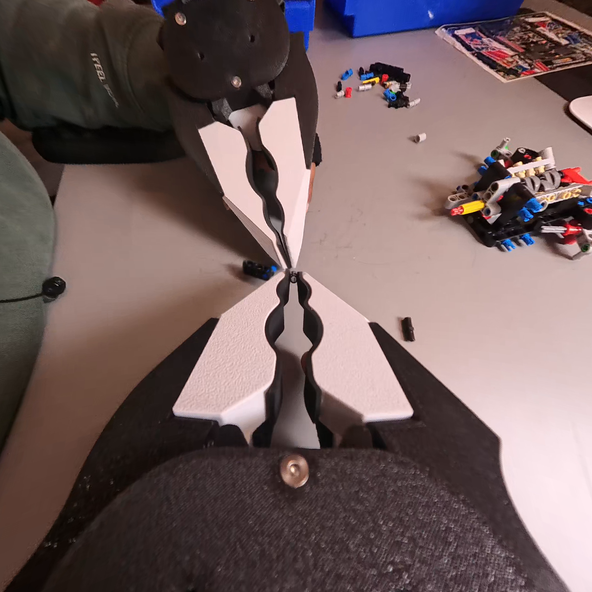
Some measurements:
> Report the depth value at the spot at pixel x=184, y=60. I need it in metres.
0.143 metres
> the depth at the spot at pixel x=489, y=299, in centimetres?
17.6 centimetres
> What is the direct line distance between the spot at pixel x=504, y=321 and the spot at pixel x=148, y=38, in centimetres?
34.5 centimetres
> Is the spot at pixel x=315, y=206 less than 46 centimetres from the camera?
yes
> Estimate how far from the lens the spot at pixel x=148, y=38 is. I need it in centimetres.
20.0 centimetres
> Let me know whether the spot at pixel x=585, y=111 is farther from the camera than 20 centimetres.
yes
